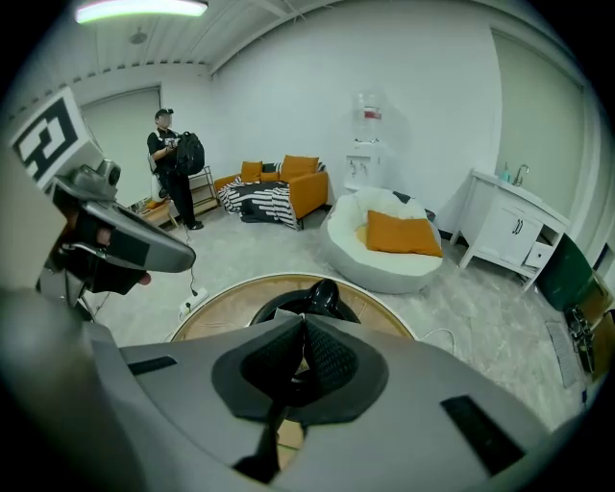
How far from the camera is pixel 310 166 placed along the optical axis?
5.157ft

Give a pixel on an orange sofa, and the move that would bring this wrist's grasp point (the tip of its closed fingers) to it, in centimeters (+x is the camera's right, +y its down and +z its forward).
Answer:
(309,194), offset (5.0, -55.7, 138.8)

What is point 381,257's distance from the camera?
0.827m

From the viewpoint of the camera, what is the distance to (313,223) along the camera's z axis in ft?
5.425

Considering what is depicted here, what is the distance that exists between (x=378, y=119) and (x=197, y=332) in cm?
165.7

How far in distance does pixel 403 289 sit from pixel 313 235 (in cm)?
91.6

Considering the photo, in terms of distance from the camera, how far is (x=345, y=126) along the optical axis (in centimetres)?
127.5

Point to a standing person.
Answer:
(173, 163)

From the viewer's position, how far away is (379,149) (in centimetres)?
104.0

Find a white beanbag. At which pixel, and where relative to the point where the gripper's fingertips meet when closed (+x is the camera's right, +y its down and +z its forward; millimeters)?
(375, 271), offset (409, 117, 679)

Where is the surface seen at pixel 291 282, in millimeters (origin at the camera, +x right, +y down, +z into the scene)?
(-43, 123, 427)

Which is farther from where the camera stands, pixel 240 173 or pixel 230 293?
pixel 240 173

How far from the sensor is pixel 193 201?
2.232m

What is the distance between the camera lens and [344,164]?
1226 millimetres

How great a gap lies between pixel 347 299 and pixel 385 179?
144.8 cm

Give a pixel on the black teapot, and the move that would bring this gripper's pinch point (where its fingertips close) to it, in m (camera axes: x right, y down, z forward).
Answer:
[323,299], offset (0.025, 0.006, 0.038)

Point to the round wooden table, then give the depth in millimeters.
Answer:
[216, 318], 339 millimeters

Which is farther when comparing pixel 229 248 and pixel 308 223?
pixel 308 223

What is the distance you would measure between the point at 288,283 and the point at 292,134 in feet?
6.322

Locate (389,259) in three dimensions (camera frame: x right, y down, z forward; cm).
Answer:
(50.5, 10.7, 80.2)

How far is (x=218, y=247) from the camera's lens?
1374 millimetres

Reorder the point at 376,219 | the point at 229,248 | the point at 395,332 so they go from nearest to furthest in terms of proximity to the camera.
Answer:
the point at 395,332
the point at 376,219
the point at 229,248
